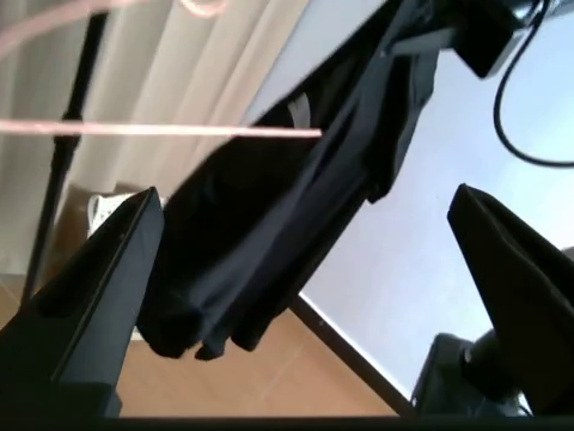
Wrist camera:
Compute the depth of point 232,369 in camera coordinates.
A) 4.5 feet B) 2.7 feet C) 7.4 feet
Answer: A
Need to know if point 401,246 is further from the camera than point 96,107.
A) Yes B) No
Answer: A
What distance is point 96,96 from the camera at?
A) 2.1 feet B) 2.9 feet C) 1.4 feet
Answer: B
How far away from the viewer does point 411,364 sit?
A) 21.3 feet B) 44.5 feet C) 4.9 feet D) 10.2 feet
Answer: C
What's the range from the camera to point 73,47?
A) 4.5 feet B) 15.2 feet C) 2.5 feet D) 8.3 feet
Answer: C
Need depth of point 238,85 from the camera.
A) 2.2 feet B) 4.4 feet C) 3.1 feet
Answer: B
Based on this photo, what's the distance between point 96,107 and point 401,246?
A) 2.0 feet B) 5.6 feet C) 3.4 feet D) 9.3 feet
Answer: C
